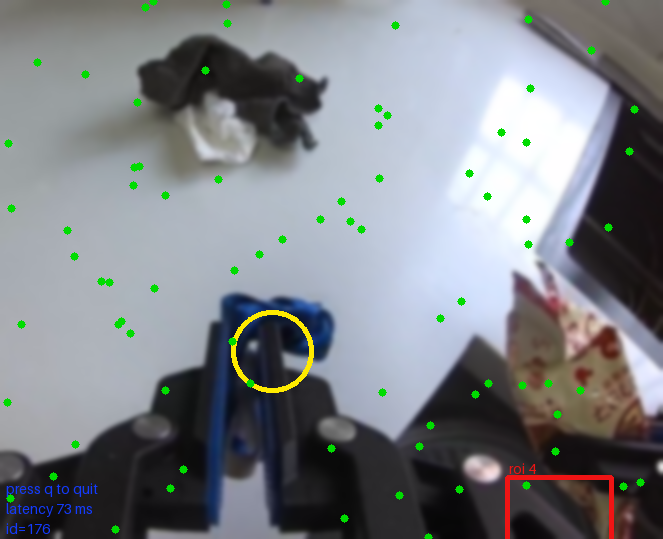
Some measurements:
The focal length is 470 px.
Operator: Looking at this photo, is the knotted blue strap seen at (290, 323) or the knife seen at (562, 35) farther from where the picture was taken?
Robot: The knife
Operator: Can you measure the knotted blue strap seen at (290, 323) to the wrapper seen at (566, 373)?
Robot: 0.097 metres
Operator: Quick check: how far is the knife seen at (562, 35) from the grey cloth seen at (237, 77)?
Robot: 0.497 metres
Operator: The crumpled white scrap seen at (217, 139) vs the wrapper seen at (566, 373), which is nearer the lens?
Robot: The wrapper
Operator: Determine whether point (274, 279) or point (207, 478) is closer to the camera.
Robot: Point (207, 478)
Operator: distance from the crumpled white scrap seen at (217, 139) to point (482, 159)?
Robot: 0.221 metres
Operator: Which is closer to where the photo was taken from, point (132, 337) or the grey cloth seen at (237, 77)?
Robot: Point (132, 337)
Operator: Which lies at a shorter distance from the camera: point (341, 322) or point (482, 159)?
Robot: Point (341, 322)
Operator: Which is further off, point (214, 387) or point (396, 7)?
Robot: Point (396, 7)
